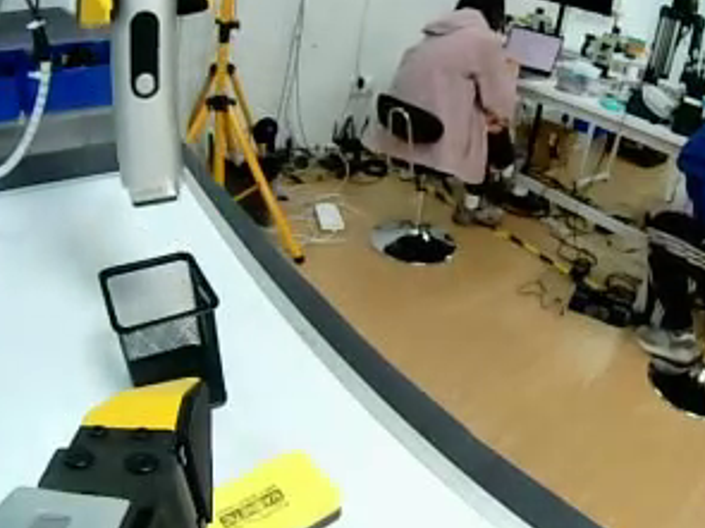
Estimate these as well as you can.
**Question:** Checking: how far is point (x=400, y=44) from my camera right now? I need it in meters.
**Answer:** approximately 3.06 metres

**Question:** How distant is point (x=605, y=462) from point (x=400, y=44)? I need it in meters.
**Answer:** approximately 2.75 metres

**Question:** Depth to point (x=529, y=333), please. I need it in meters.
**Answer:** approximately 1.72 metres

